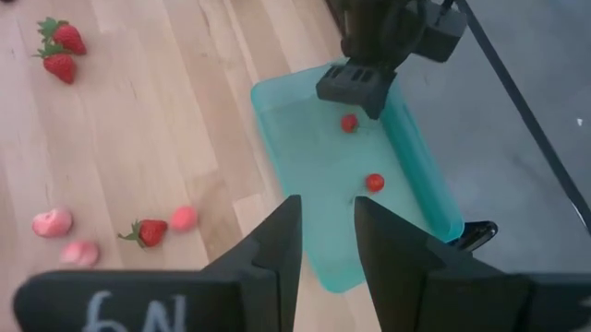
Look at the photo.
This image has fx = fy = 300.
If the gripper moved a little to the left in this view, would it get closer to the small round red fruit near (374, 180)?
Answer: no
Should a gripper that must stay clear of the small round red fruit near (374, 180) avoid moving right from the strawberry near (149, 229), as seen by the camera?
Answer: yes
